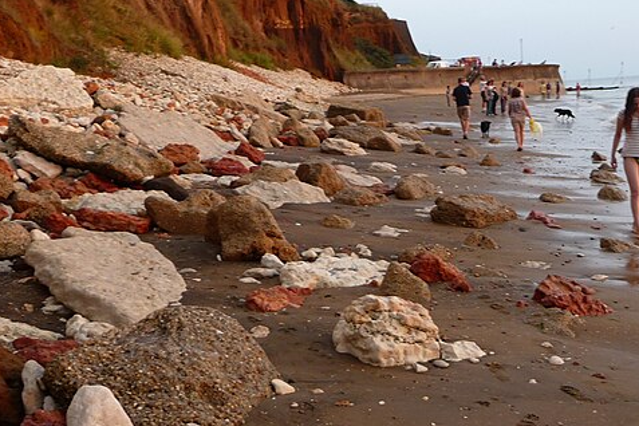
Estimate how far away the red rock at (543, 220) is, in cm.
842.2
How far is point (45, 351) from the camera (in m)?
3.510
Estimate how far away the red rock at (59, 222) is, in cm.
569.9
